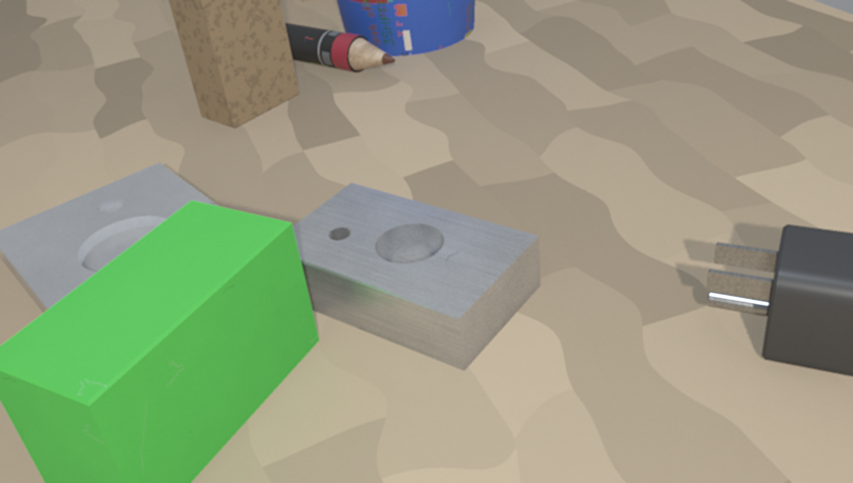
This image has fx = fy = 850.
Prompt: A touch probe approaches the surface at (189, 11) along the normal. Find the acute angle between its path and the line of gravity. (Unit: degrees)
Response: 90

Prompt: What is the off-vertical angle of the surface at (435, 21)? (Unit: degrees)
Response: 6

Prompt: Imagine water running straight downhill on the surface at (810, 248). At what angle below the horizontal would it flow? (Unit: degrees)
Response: 0

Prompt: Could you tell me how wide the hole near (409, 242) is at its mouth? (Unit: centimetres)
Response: 2.1

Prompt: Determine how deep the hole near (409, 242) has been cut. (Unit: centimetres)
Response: 1.1

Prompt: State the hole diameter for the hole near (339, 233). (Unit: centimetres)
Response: 0.7

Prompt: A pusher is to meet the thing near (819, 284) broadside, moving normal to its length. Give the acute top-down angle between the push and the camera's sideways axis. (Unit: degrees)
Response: 62

